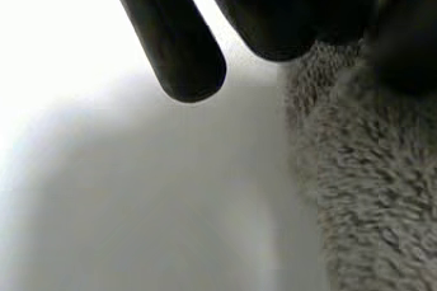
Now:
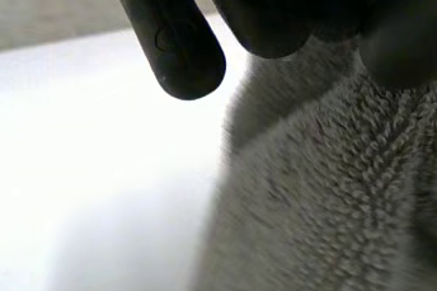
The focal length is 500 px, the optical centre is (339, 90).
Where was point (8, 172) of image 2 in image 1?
out of view
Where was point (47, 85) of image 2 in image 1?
out of view
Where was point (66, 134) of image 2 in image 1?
out of view
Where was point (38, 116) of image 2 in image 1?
out of view
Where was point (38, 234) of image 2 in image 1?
out of view
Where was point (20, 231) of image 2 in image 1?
out of view
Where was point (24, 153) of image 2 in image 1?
out of view
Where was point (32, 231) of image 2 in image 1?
out of view
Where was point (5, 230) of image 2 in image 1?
out of view
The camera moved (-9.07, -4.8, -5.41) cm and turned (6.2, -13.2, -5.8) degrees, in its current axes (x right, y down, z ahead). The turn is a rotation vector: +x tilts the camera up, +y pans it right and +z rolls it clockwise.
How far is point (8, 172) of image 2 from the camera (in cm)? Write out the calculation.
Match in image 1: out of view, so can't triangulate
Estimated depth ≈ 31.2 cm
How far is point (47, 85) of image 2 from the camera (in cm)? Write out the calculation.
Match in image 1: out of view, so can't triangulate
Estimated depth ≈ 45.5 cm
